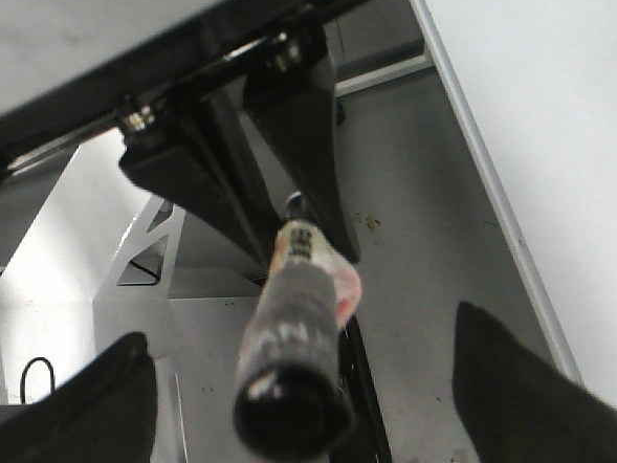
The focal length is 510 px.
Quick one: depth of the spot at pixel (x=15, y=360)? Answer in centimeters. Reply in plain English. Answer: From the lens, the spot at pixel (x=15, y=360) is about 50.1 cm away.
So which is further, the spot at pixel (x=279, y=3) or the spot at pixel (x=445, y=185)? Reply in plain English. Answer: Out of the spot at pixel (x=279, y=3) and the spot at pixel (x=445, y=185), the one further from the camera is the spot at pixel (x=445, y=185).
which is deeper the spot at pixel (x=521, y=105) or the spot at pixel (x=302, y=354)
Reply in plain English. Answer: Comparing the spot at pixel (x=302, y=354) and the spot at pixel (x=521, y=105), the more distant object is the spot at pixel (x=521, y=105).
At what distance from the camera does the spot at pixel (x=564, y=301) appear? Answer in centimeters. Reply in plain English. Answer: From the look of it, the spot at pixel (x=564, y=301) is 40.0 cm from the camera.
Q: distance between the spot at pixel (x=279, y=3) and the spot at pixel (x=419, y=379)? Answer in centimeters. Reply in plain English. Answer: As the crow flies, the spot at pixel (x=279, y=3) to the spot at pixel (x=419, y=379) is 99.4 cm.
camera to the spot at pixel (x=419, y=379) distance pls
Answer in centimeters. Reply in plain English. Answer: The z-distance from the camera to the spot at pixel (x=419, y=379) is 101.4 cm.
